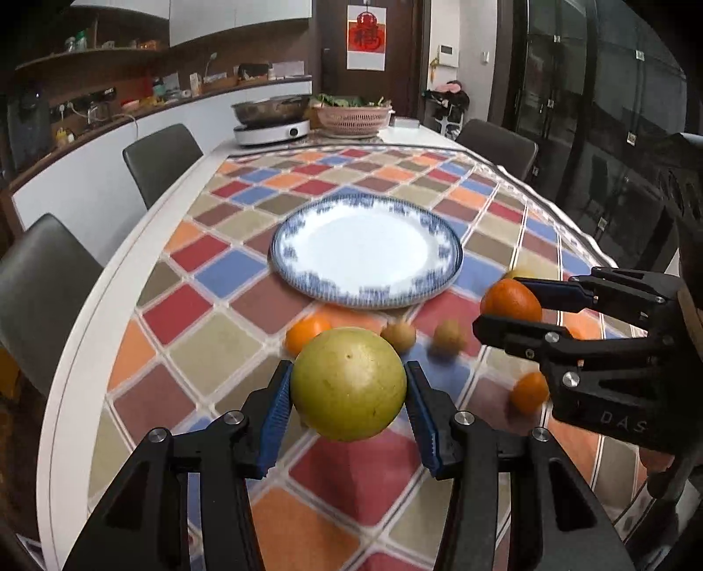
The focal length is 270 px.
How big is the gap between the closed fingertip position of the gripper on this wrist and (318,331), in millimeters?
70

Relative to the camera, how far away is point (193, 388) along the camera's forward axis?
0.599 feet

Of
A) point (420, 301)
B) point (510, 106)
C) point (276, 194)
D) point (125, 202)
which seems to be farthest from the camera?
point (510, 106)

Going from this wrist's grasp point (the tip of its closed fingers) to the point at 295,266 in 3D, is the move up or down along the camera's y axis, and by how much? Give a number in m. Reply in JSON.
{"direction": "up", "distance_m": 0.067}

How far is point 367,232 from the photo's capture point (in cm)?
33.1

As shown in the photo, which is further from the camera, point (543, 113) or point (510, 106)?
point (510, 106)

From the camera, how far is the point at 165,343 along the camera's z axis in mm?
210

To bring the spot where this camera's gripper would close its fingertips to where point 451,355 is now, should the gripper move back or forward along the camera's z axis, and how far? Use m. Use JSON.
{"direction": "forward", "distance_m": 0.079}

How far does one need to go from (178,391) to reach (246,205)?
1.034 ft

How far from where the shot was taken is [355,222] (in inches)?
13.62

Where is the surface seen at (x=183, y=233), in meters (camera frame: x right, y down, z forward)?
(-0.249, -0.099, 0.346)

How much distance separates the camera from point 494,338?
4.85 inches

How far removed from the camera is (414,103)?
1899 millimetres

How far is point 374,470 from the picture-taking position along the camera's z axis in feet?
0.484

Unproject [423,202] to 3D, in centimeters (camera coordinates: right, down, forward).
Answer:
(12.1, -15.6, 40.8)

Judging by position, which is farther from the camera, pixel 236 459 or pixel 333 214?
pixel 333 214

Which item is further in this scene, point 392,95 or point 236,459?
point 392,95

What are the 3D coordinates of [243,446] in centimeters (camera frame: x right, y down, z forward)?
(-3.0, 4.2, 6.5)

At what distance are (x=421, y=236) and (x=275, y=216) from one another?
0.672 feet

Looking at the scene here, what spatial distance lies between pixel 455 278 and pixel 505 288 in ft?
0.511

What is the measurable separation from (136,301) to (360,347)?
29.4cm

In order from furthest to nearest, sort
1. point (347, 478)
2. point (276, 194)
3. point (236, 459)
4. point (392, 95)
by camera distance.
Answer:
1. point (392, 95)
2. point (276, 194)
3. point (347, 478)
4. point (236, 459)

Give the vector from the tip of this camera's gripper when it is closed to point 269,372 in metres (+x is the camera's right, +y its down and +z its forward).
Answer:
(-0.061, 0.023, 0.068)

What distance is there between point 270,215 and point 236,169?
29.5 cm

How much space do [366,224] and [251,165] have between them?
0.399m

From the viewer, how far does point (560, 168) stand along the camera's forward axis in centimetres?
108.5

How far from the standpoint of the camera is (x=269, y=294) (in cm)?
25.7
